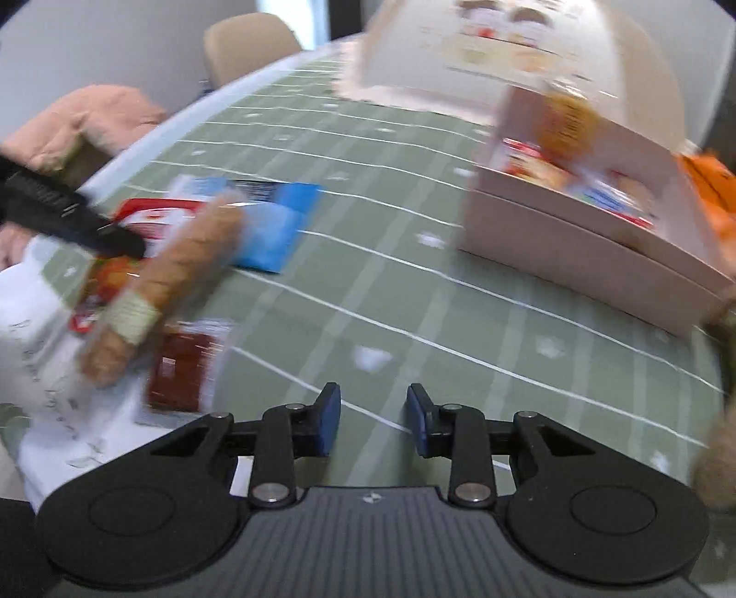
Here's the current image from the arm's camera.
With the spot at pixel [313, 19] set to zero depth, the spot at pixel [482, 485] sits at -218cm.
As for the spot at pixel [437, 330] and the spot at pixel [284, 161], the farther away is the spot at pixel [284, 161].
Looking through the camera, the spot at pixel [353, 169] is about 29cm away.
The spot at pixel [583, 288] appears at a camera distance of 20cm.
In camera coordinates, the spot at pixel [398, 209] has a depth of 26cm.
